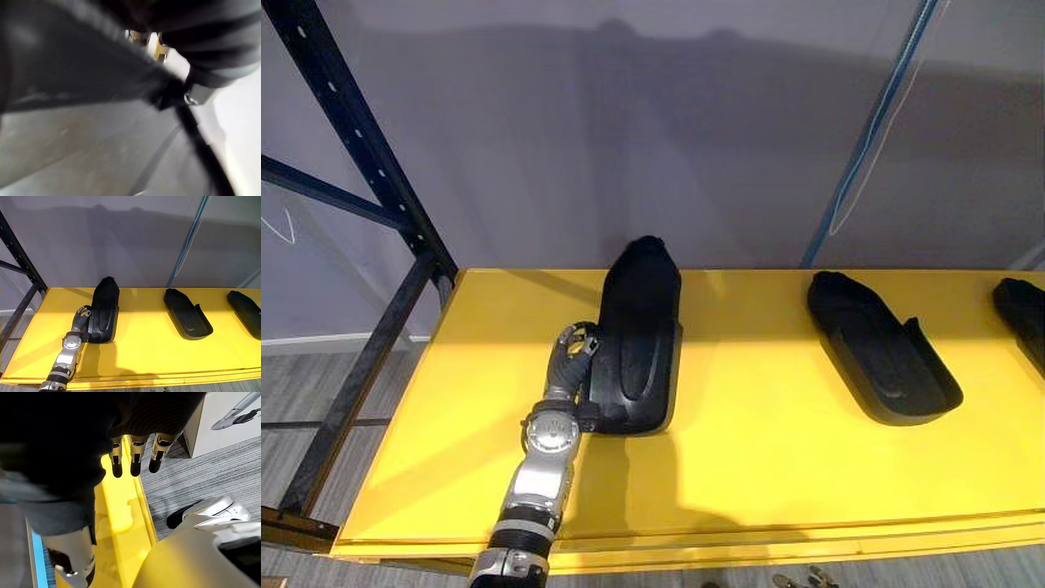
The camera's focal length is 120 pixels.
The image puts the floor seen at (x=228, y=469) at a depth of 48.1 centimetres.
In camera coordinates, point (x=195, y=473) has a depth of 52.1 centimetres.
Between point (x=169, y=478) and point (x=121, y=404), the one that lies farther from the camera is point (x=169, y=478).
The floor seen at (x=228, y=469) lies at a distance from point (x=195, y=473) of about 11.9 centimetres.
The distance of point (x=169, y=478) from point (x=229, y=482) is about 22.2 centimetres.
